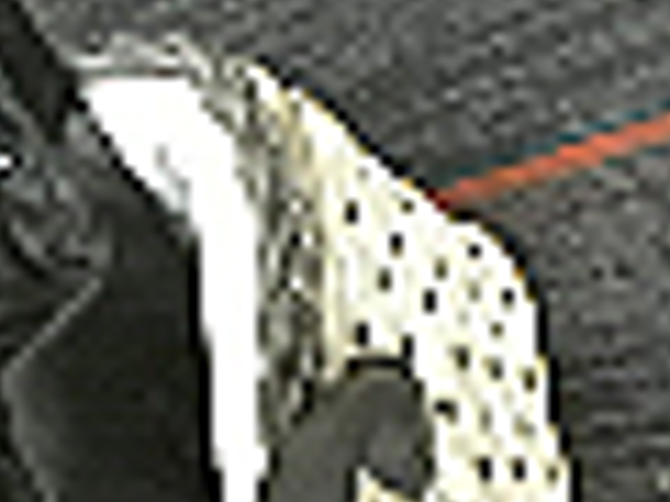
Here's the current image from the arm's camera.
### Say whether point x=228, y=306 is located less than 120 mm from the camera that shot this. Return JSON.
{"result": false}

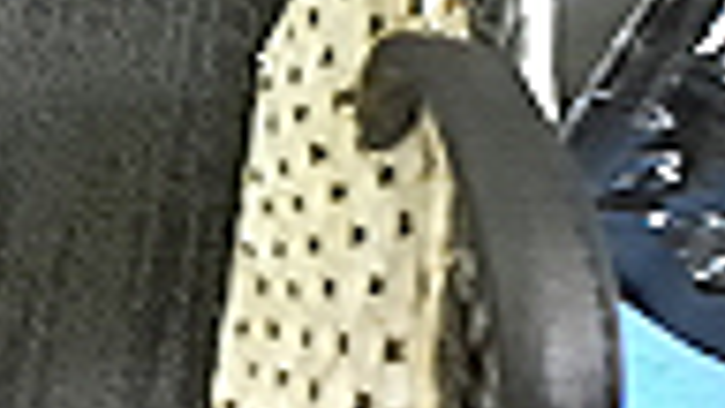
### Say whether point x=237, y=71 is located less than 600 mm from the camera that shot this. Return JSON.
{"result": true}

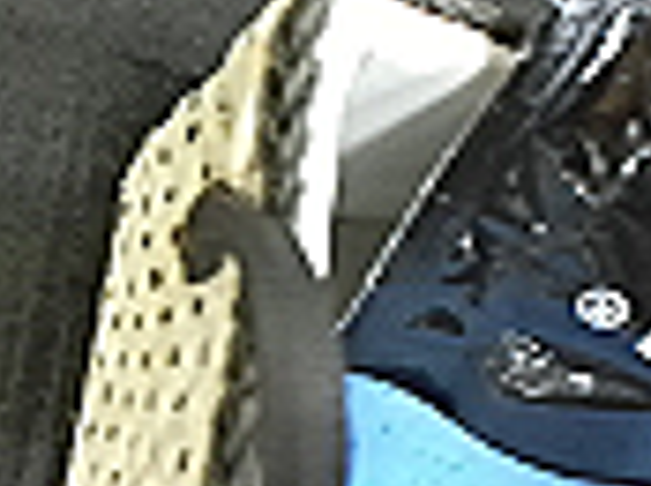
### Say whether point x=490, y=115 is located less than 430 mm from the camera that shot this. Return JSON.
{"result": true}

